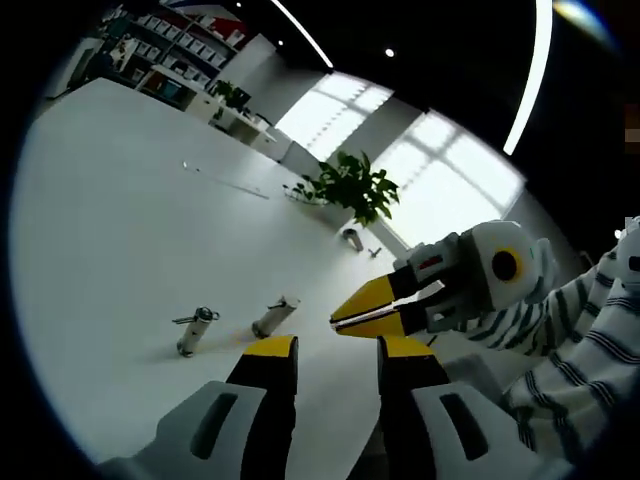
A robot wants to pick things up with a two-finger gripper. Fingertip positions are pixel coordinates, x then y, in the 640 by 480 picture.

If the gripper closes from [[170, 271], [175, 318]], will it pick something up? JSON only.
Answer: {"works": false, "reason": "finger_hits_object"}

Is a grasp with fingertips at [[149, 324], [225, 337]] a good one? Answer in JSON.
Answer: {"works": true}

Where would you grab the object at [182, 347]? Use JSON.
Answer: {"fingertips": [[185, 307], [205, 361]]}

